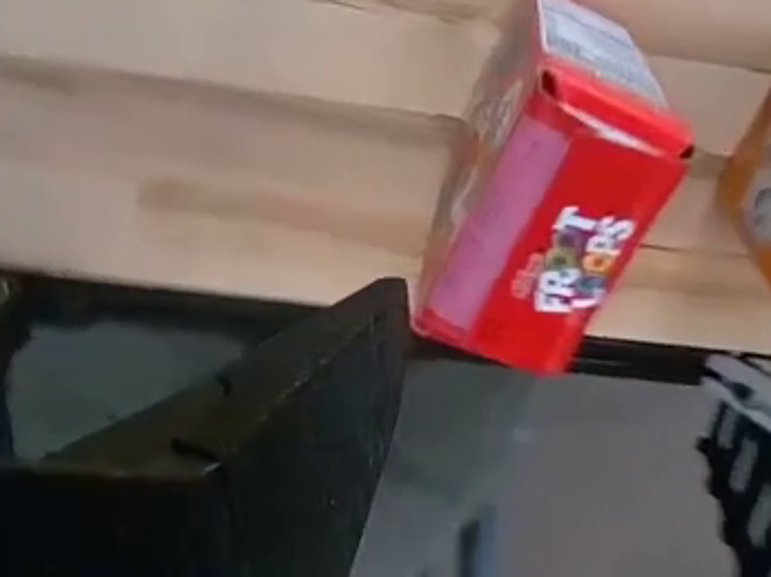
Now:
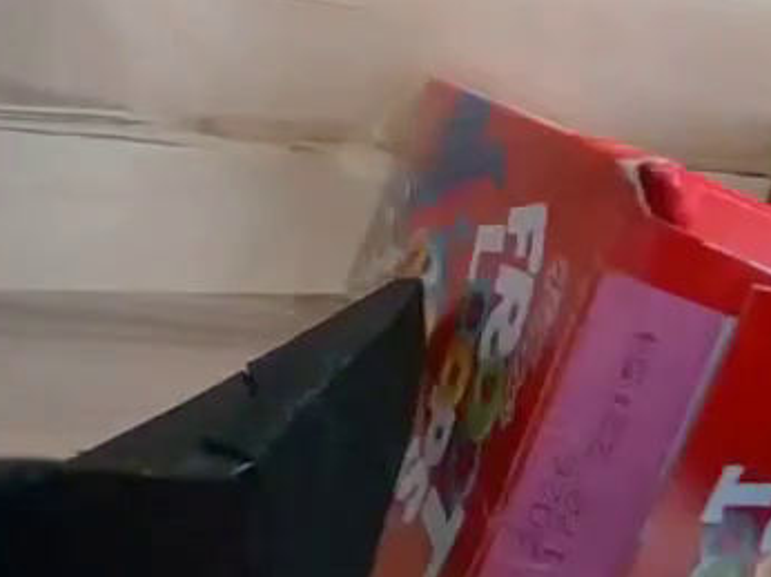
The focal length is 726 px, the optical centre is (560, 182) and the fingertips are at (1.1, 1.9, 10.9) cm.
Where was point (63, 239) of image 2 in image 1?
[295, 62]
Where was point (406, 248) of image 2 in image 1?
[485, 94]
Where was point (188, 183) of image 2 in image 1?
[371, 36]
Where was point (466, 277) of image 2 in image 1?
[497, 113]
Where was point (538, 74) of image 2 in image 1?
out of view
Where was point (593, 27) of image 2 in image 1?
out of view
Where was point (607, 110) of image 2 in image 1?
[659, 12]
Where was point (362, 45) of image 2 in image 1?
out of view
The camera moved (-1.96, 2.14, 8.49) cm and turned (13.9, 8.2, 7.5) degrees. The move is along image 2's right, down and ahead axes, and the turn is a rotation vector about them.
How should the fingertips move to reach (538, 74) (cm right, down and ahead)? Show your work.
Match in image 1: out of view, so can't triangulate
Depth ≈ 18.7 cm
Right of the camera = (x - centre x) * depth / focal length = (538 - 560) * 18.7 / 726 = -0.6 cm
Down from the camera = (y - centre y) * depth / focal length = (74 - 182) * 18.7 / 726 = -2.8 cm
From the fingertips = (right, down, depth) - fingertips = (-0.6, -2.8, 18.7) - (1.1, 1.9, 10.9) = (-1.7, -4.7, 7.8) cm
Is that point where the fingertips would close? no
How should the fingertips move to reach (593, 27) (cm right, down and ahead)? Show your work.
Match in image 1: out of view, so can't triangulate
Depth ≈ 18.8 cm
Right of the camera = (x - centre x) * depth / focal length = (593 - 560) * 18.8 / 726 = 0.9 cm
Down from the camera = (y - centre y) * depth / focal length = (27 - 182) * 18.8 / 726 = -4.0 cm
From the fingertips = (right, down, depth) - fingertips = (0.9, -4.0, 18.8) - (1.1, 1.9, 10.9) = (-0.2, -5.9, 7.9) cm
Is that point where the fingertips would close? no
